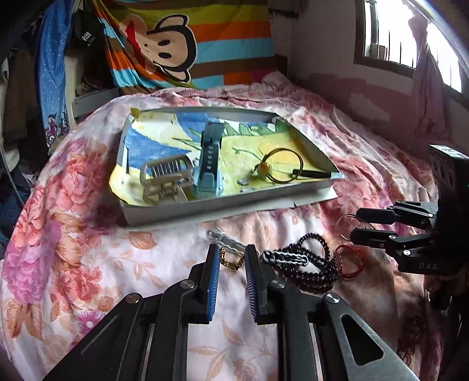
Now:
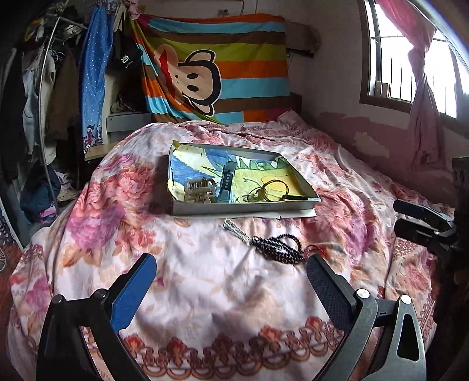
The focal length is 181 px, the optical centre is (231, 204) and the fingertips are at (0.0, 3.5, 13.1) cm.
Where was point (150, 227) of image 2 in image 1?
[92, 261]
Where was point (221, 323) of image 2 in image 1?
out of view
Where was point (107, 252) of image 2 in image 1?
[44, 314]
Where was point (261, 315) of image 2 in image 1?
out of view
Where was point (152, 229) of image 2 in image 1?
[95, 264]
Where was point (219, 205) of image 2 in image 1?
[199, 203]
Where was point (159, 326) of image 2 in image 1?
out of view
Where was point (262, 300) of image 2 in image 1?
out of view
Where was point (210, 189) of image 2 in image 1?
[181, 175]
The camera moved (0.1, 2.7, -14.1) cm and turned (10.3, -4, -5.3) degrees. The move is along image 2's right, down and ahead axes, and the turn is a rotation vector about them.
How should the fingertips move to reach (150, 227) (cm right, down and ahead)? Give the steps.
In image 1: (92, 261)
Lens distortion: too large to triangulate
Estimated depth: about 26.8 cm
Right of the camera: about -13.0 cm
Down from the camera: about 3.7 cm
From the fingertips = (right, down, depth) - fingertips = (-13.0, 3.7, 26.8) - (0.0, 3.5, 13.1) = (-13.0, 0.2, 13.7) cm
Would closing now pinch that exact spot? no
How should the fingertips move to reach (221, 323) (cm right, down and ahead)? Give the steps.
In image 1: out of view, so can't triangulate
Estimated depth: about 15.3 cm
Right of the camera: about -1.0 cm
Down from the camera: about 12.0 cm
From the fingertips = (right, down, depth) - fingertips = (-1.0, 12.0, 15.3) - (0.0, 3.5, 13.1) = (-1.0, 8.5, 2.2) cm
Would closing now pinch that exact spot? no
